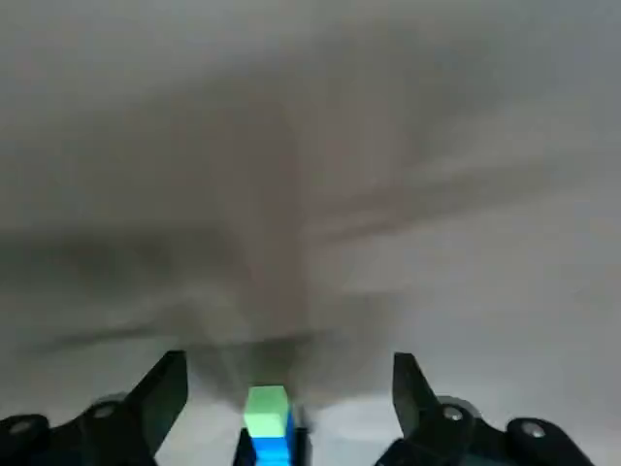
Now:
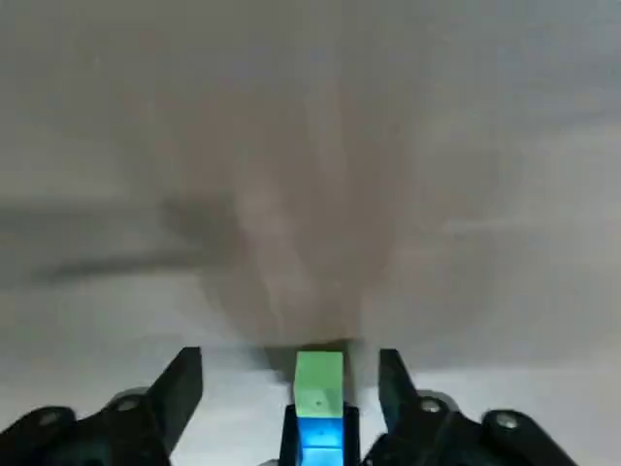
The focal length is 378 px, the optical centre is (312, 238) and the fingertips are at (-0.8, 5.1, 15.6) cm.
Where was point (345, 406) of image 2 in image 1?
[292, 428]
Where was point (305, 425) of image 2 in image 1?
[257, 443]
